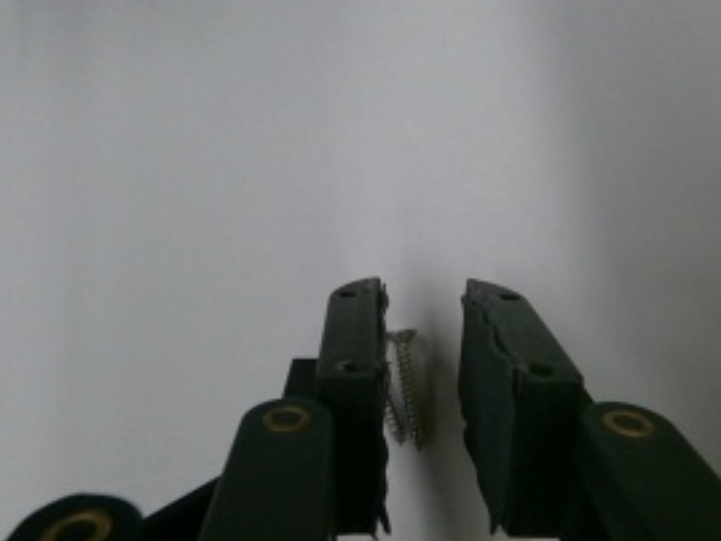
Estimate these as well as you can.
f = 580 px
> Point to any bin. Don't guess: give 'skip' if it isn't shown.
skip
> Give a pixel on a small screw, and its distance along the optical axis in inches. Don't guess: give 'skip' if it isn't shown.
(406, 387), 4.7 in
